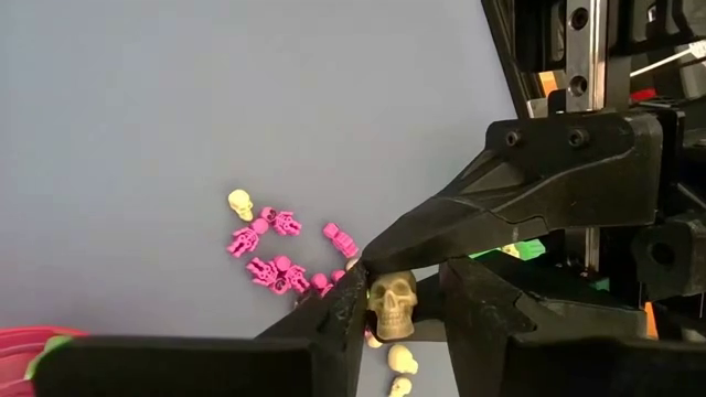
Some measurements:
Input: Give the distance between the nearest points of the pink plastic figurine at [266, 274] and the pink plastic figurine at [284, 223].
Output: 2.5 centimeters
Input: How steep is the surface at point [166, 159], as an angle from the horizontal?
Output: 0 degrees
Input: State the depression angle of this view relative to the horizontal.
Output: 54 degrees
